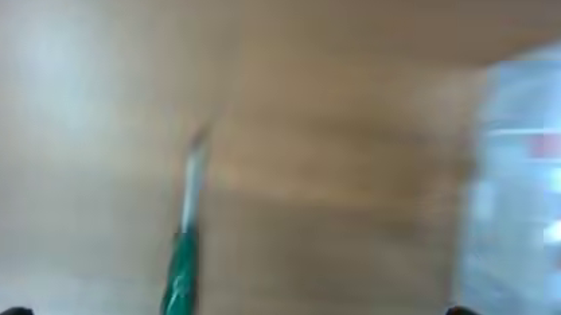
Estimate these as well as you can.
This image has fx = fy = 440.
depth from camera for the green-handled screwdriver at pixel [182, 280]
Report lengths in cm. Answer in JSON. Answer: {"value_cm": 27.5}
In this picture, how far from the camera is the point at [359, 158], in cm? Answer in JSON. Answer: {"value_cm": 29.2}
So how far away from us is the point at [522, 267] in this picture, in cm? Answer in JSON. Answer: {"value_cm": 30.8}
19 cm — is the point at [319, 0] closer than that to the camera? Answer in JSON. Answer: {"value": false}
